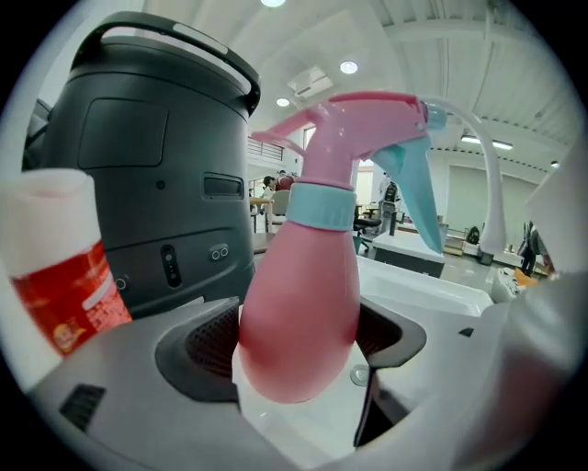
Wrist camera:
<question>i need the depth for the spot at pixel [385, 247]
[A] 742 mm
[B] 376 mm
[C] 529 mm
[D] 268 mm</question>
<answer>A</answer>
<question>What depth would a depth sensor at the camera report for the spot at pixel [235, 186]?
[A] 242 mm
[B] 168 mm
[C] 350 mm</question>
<answer>C</answer>
<question>Is the spot at pixel [282, 209] further away from the camera than the spot at pixel [233, 275]?
[A] No
[B] Yes</question>
<answer>B</answer>
<question>From the spot at pixel [197, 145], how far is the spot at pixel [385, 247]?
[A] 2860 mm
[B] 1645 mm
[C] 946 mm</question>
<answer>C</answer>
